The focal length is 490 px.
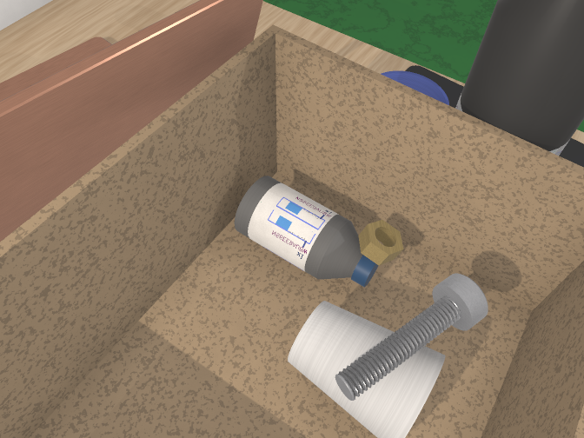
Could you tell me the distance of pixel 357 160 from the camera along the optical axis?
42.7cm

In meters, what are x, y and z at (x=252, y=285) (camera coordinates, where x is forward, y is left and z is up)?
(0.442, 0.035, -0.060)

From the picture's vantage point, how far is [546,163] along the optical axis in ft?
1.031

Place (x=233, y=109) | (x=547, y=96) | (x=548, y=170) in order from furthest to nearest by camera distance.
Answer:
(x=233, y=109), (x=548, y=170), (x=547, y=96)

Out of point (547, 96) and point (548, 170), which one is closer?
point (547, 96)

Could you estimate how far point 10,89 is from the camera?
0.566 metres

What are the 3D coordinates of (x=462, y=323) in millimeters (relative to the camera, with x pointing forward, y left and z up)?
(339, -122, -75)

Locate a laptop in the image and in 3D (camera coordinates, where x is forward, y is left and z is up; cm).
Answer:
[69, 120], at (31.5, 13.8, 6.1)

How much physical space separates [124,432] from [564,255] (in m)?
0.359

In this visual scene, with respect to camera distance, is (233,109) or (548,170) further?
(233,109)

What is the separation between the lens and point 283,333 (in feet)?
1.366

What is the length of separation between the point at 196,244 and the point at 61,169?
13.2cm

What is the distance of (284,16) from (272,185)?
35.6 cm

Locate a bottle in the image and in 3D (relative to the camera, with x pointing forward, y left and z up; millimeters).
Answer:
(302, 232), at (409, -9, -11)

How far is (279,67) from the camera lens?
1.325 ft

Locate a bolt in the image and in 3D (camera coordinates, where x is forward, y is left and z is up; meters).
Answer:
(404, 343), at (0.319, -0.075, -0.083)

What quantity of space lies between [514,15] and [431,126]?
9.2 centimetres

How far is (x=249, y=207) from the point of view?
425 mm

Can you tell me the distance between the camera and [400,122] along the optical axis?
1.202ft

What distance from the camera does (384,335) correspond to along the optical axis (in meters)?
0.347

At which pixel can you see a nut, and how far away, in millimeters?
(376, 248), 394 millimeters
